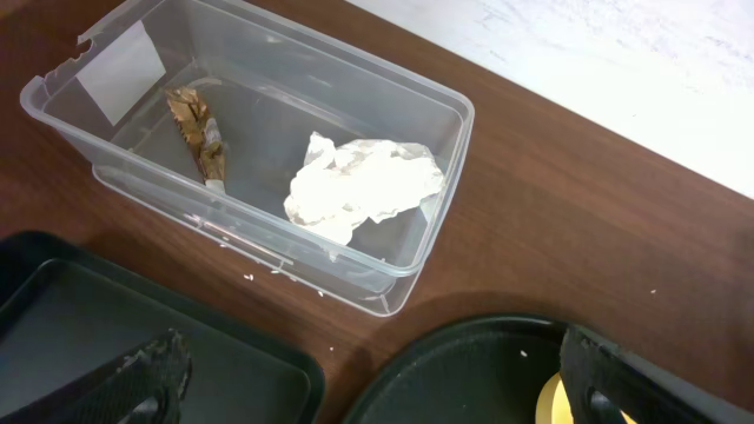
larger camera distance the wrapper or the shallow black tray: The wrapper.
dist the shallow black tray seen at (81,312) to the napkin seen at (358,183): 252 millimetres.
the wrapper - width: 35 millimetres.
depth to the napkin: 352 millimetres.
